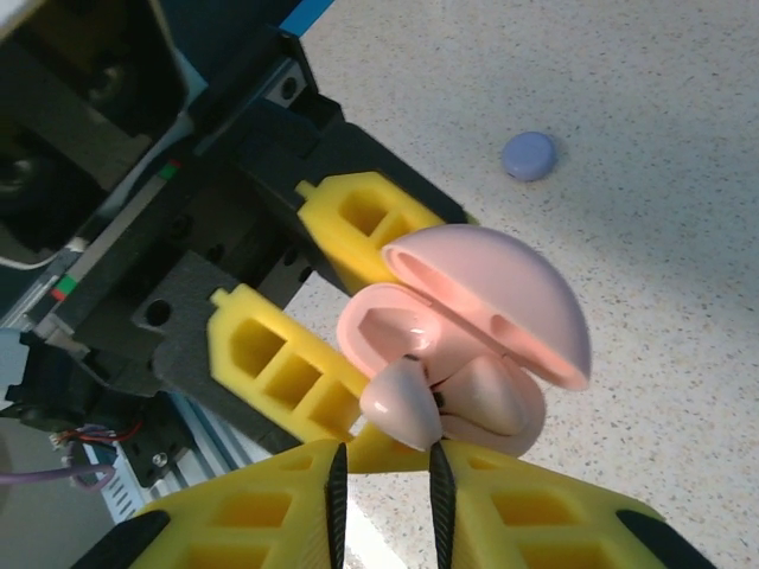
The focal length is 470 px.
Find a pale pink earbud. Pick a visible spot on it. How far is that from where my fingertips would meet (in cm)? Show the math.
Where the fingertips would meet: pixel (388, 461), depth ≈ 9.3 cm
Pale pink earbud: pixel (396, 402), depth ≈ 8.4 cm
Ahead = object depth - fingertip depth = 8.4 - 9.3 = -0.9 cm
Right of the fingertips ≈ 0.1 cm
Down from the fingertips ≈ -1.4 cm
Distance = √(ahead² + right² + down²) = √((-0.9)² + 0.1² + (-1.4)²) = 1.7 cm
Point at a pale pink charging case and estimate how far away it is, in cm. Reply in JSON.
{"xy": [480, 295], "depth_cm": 8.4}
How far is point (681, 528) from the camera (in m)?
0.31
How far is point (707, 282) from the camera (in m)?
0.35
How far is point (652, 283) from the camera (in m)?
0.37
